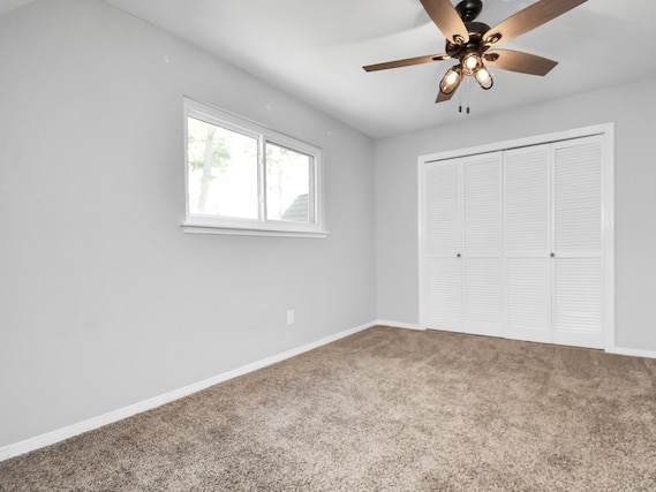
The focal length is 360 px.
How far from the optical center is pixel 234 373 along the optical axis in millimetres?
2742

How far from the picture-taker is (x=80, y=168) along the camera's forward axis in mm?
1974

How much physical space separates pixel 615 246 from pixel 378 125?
102 inches

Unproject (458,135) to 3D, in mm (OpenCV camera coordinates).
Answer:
(1463, -1239, 3982)

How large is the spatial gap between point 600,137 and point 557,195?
23.6 inches

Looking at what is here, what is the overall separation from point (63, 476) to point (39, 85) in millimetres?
1819

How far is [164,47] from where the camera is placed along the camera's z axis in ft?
7.74

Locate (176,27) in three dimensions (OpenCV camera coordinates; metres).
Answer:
(-0.95, -1.39, 2.32)

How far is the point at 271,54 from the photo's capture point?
2617mm

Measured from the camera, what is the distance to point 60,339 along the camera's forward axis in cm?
188

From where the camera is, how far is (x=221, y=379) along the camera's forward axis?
8.70 feet

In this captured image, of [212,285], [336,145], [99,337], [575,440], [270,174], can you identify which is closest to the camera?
[575,440]

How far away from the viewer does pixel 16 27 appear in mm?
1762

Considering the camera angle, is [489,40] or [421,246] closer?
[489,40]

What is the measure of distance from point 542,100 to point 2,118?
4048mm

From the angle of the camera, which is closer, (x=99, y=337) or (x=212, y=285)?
(x=99, y=337)

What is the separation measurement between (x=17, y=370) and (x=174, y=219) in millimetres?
1096

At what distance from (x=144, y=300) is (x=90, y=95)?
1185 millimetres

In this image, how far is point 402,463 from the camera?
5.17ft

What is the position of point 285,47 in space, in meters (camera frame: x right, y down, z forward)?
(-0.29, -1.38, 2.52)

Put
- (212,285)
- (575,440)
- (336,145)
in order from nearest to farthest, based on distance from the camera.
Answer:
(575,440) < (212,285) < (336,145)

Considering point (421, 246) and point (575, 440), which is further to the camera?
point (421, 246)

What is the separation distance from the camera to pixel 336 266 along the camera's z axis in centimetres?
388
